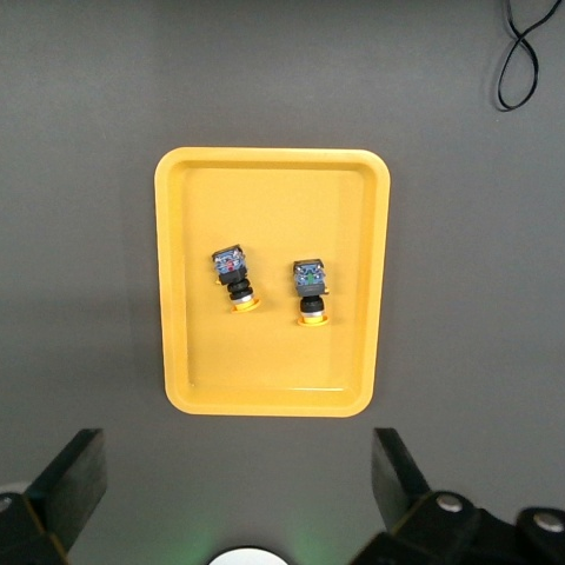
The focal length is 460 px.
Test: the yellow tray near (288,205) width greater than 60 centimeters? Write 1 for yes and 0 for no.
0

